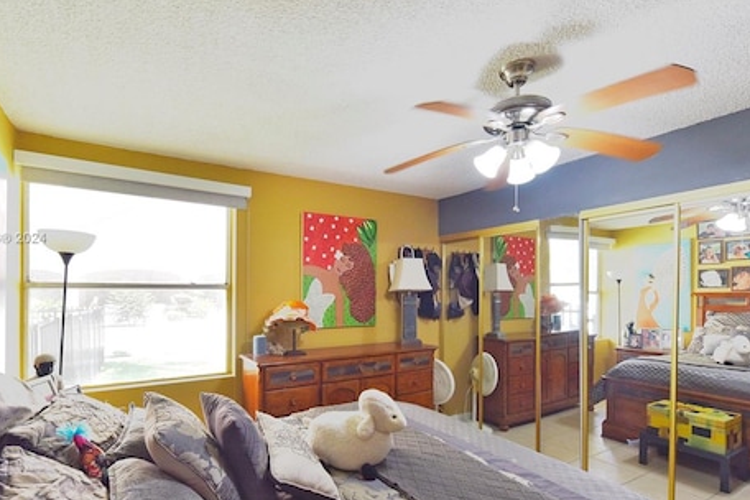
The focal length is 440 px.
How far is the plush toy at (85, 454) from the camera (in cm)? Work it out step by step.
Opposite edges: (67, 424), (104, 478)
Actual size ≈ 20.0 cm
Apparent size = sqrt((104 - 67)^2 + (478 - 424)^2) = 65 px
Distance from the camera = focal length * actual size / apparent size = 440 * 20.0 / 65 = 135.4 cm
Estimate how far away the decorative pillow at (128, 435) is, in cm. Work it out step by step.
Opposite edges: (133, 405), (133, 458)
Actual size ≈ 16.2 cm
Apparent size = 458 - 405 = 53 px
Distance from the camera = focal length * actual size / apparent size = 440 * 16.2 / 53 = 134.5 cm
